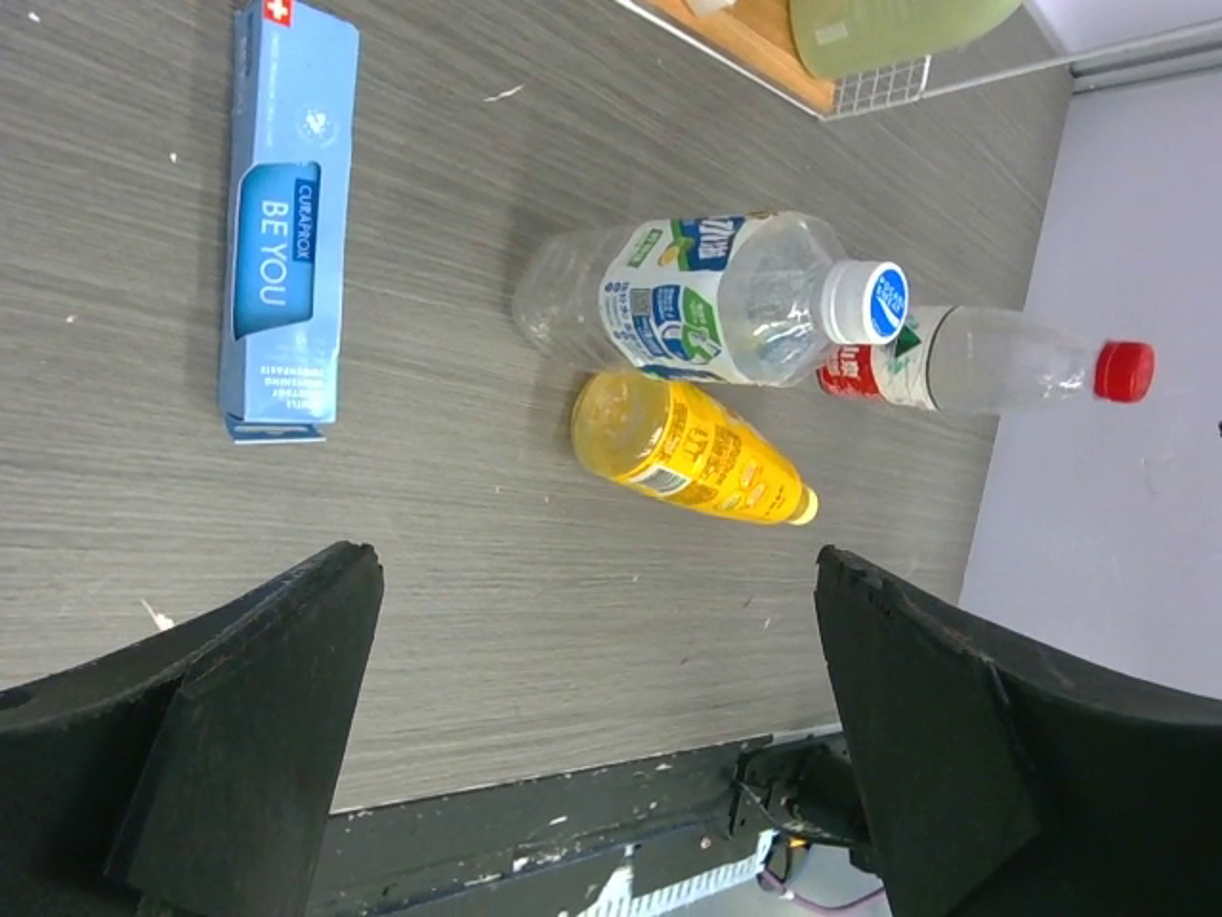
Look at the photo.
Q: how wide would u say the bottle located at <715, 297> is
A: 66 mm.
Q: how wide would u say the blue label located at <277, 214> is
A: 28 mm.
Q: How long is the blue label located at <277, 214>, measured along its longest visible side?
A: 62 mm.
